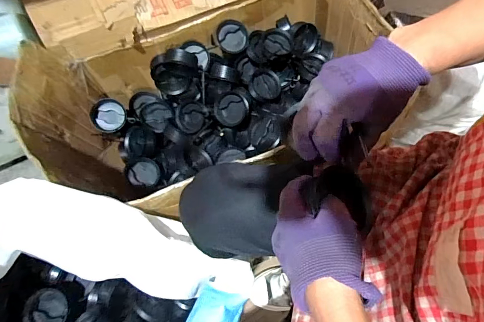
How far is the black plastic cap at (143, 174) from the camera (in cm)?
73.3
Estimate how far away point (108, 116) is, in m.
0.715
